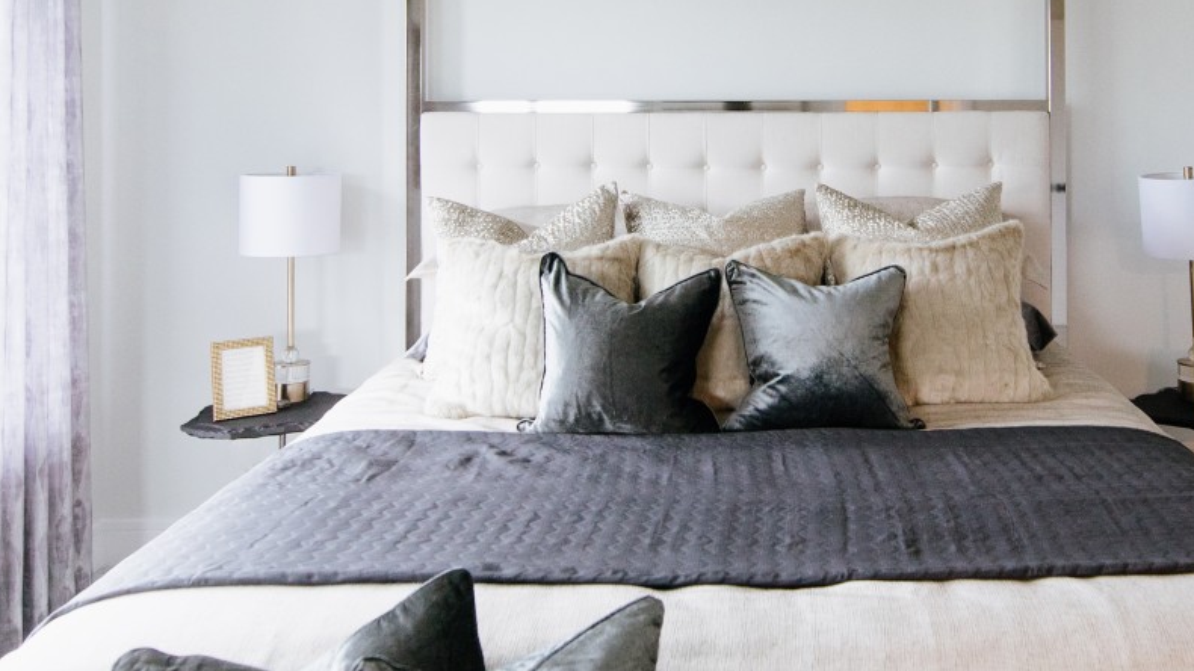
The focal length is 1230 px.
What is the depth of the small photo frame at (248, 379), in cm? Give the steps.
Edge pixels: (244, 338), (244, 417)
Physical size ≈ 21.3 cm
Apparent size = 417 - 338 = 79 px
Distance from the camera = focal length × physical size / apparent size = 1230 × 21.3 / 79 = 331.6 cm
